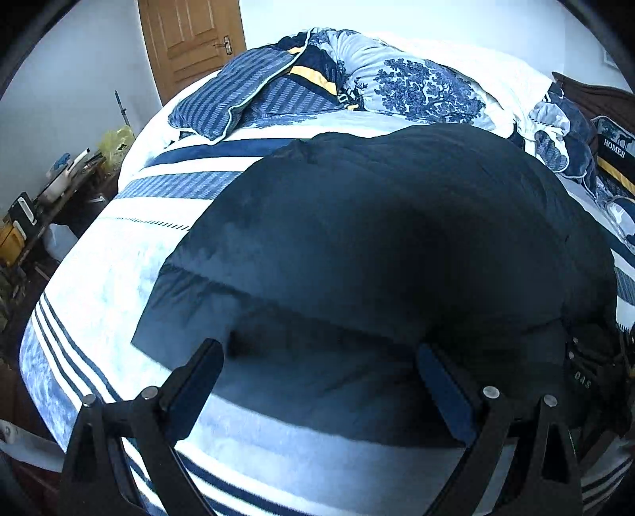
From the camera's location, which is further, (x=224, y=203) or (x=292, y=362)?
(x=224, y=203)

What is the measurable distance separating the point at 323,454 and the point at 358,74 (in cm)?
84.2

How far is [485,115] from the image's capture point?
17.22 inches

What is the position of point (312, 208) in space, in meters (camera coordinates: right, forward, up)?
(-0.004, 0.152, 0.040)

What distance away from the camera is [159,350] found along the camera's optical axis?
132 millimetres

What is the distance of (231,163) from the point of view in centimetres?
46.0

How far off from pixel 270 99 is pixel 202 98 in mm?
216

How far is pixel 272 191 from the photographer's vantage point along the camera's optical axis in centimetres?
17.0

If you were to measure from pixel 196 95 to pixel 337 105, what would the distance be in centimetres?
45.5

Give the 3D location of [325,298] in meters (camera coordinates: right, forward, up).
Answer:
(0.004, 0.126, -0.014)

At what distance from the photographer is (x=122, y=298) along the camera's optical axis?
0.849ft

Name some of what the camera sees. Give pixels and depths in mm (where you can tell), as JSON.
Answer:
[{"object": "cluttered side table", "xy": [44, 199]}, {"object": "wooden door", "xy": [191, 40]}, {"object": "striped bed", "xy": [103, 270]}, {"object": "large dark padded jacket", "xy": [377, 246]}, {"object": "striped pillow", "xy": [234, 95], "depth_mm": 528}]

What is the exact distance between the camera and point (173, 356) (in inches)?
5.07

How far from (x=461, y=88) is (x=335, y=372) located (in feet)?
2.433

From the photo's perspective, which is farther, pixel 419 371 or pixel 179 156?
pixel 179 156

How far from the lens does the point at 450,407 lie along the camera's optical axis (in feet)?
0.234

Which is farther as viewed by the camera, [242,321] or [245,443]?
[245,443]

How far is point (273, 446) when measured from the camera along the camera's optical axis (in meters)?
0.157
